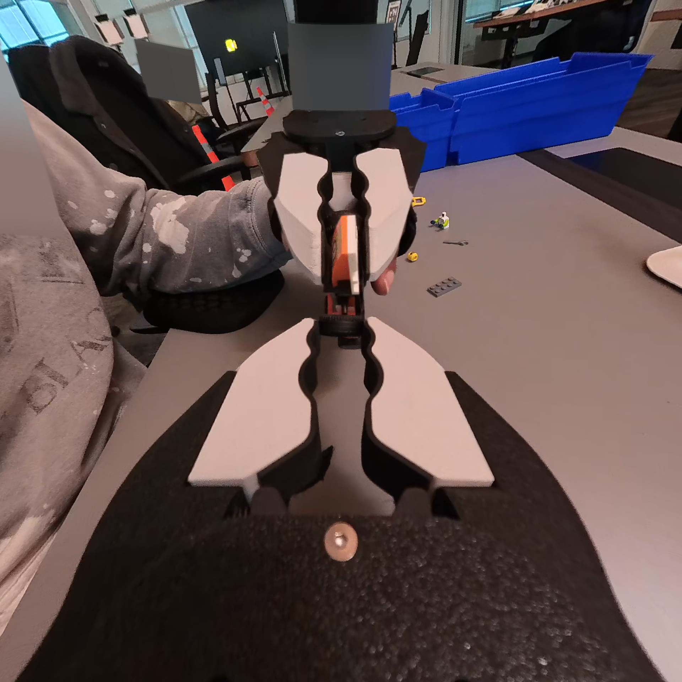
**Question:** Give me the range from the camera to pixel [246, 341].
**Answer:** around 12.0 inches

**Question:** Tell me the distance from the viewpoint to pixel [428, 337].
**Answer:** around 10.3 inches

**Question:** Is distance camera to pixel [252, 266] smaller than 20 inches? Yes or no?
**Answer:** yes

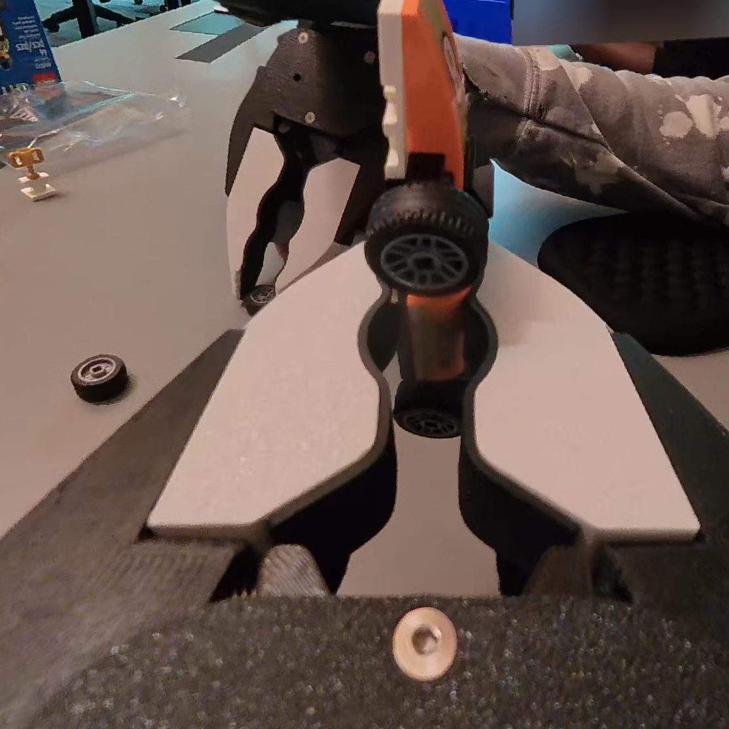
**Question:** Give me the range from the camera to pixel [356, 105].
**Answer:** around 9.6 inches

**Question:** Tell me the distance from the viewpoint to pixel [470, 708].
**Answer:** around 2.0 inches

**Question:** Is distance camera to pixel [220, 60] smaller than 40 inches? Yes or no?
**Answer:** yes

